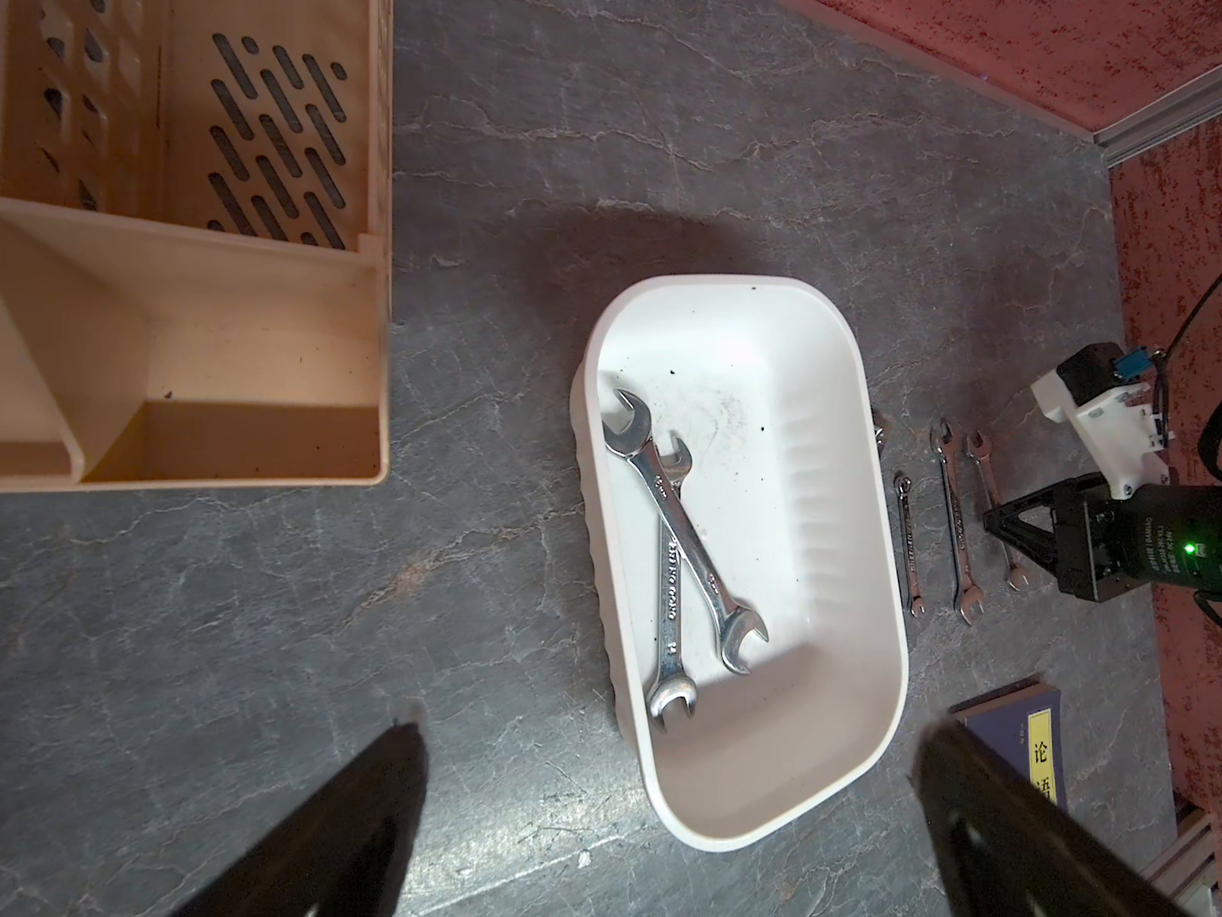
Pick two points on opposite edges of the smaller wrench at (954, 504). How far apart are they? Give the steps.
Physical span ≈ 15.8 cm
Opposite edges: (941, 418), (972, 622)
Span in the image = √((972 - 941)² + (622 - 418)²) = 206 px
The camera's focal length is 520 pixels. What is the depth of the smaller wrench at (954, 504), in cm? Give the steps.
Depth = focal length · physical span / span in the image = 520 · 15.8 / 206 = 39.9 cm
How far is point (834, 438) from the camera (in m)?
0.31
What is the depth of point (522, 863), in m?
0.25
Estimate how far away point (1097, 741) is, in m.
0.49
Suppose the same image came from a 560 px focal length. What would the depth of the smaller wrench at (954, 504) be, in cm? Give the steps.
Depth = focal length · physical span / span in the image = 560 · 15.8 / 206 = 43.0 cm
